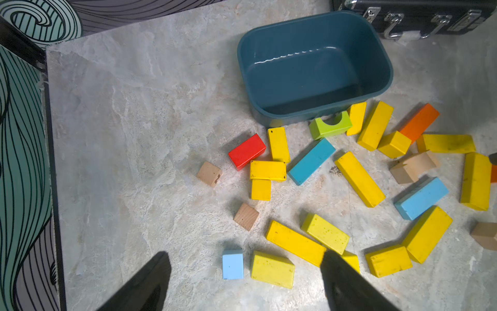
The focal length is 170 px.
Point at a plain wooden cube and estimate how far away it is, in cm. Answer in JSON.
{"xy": [209, 174], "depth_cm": 27.2}
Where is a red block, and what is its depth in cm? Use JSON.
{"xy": [251, 149], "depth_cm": 28.3}
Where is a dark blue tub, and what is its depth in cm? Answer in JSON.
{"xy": [314, 63], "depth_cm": 35.1}
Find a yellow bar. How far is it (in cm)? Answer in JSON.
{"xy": [282, 235], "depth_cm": 26.8}
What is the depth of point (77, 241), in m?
0.272
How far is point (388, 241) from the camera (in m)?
0.285
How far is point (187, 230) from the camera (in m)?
0.279
